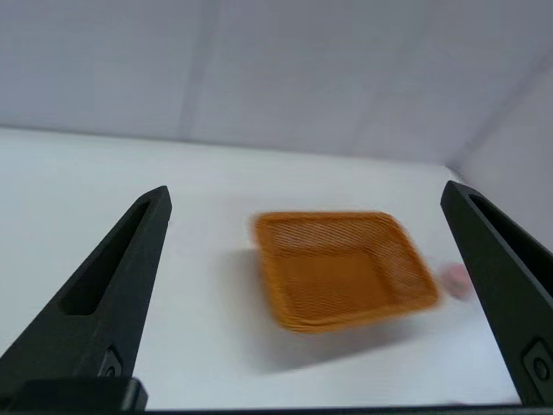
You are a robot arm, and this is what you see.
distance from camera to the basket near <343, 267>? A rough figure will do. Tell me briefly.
25 inches from the camera.
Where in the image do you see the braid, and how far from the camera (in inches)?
I can't spot any braid.
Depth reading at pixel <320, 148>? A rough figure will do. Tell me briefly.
It's about 33 inches away.
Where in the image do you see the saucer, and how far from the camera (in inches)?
I can't answer that: there isn't a saucer in the photo.
